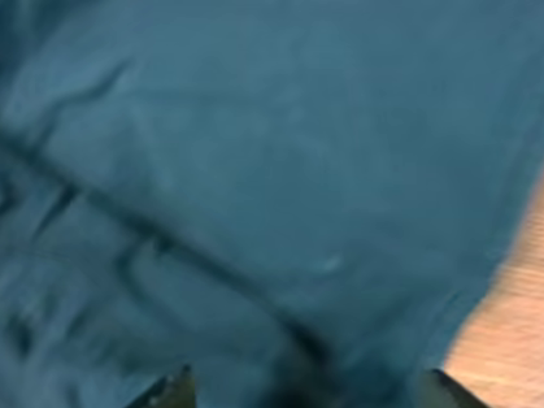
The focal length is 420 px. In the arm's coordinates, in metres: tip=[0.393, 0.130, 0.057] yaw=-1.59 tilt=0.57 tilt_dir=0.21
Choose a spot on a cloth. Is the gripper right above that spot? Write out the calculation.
Cloth: pixel (220, 177)
Where the gripper would land: (341, 346)
Error right in the image ≈ -0.050 m
Error up in the image ≈ 0.067 m
Image right, in the arm's axes = (cos(yaw), sin(yaw)) = (cos(-1.59), sin(-1.59)) = (-0.019, -1.000)
Image up, in the arm's axes = (-sin(yaw), cos(yaw)) = (1.000, -0.019)
Move = error right × image right + error up × image up = -0.050 × (-0.019, -1.000) + 0.067 × (1.000, -0.019) = (0.068, 0.049) m
Target = tip + move = (0.393, 0.130) + (0.068, 0.049) = (0.461, 0.179) m
Length of the move = √(0.068² + 0.049²) = 0.084 m
Lined up (within 0.02 m)? 0.084 ≥ 0.02, so no
